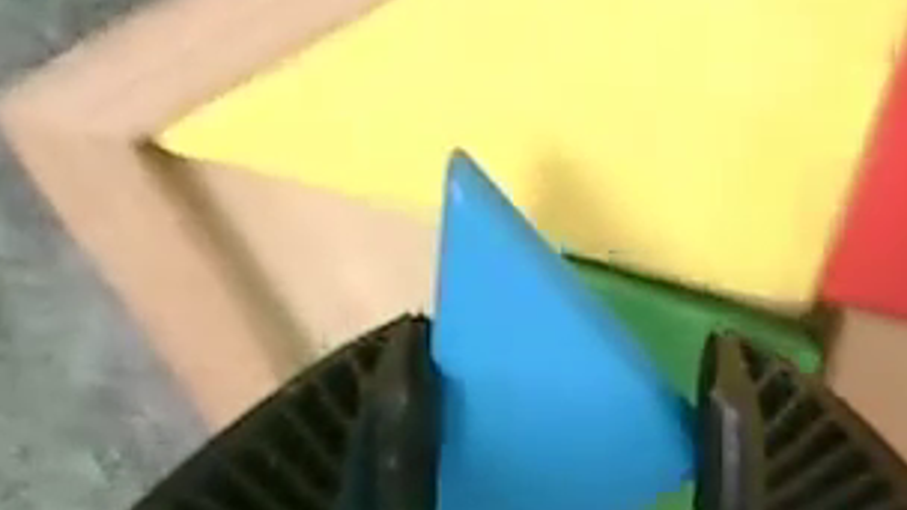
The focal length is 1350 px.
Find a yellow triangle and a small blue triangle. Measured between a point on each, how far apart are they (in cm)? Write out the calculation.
Yellow triangle: pixel (663, 55), depth: about 13.9 cm
Small blue triangle: pixel (565, 427), depth: about 12.2 cm
Gap in the image plane: about 3.6 cm
Depth gap = 13.9 - 12.2 = 1.7 cm
Distance = sqrt(gap in the image plane^2 + depth gap^2) = sqrt(3.6^2 + 1.7^2) = 4.0 cm
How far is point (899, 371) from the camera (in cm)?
15.4
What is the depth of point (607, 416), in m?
0.12
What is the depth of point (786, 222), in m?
0.15
